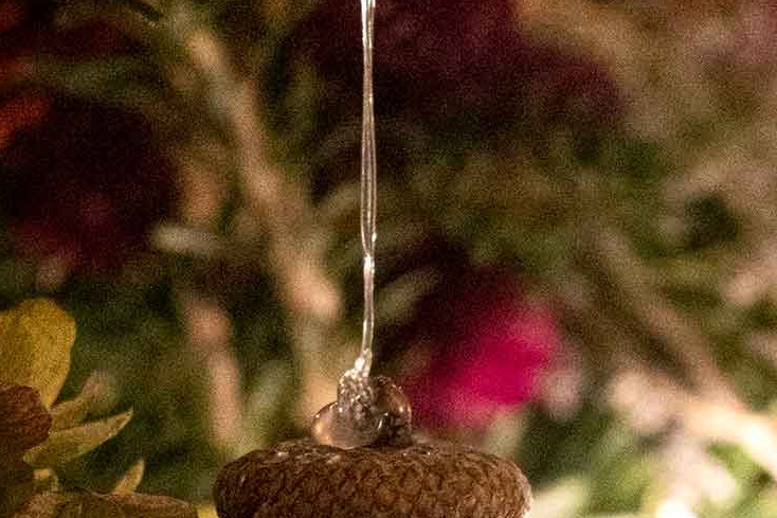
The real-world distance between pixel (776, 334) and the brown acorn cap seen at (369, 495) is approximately 14.6 cm.
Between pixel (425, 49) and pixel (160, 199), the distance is 3.7 cm.
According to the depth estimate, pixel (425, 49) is 27.3 cm from the camera.
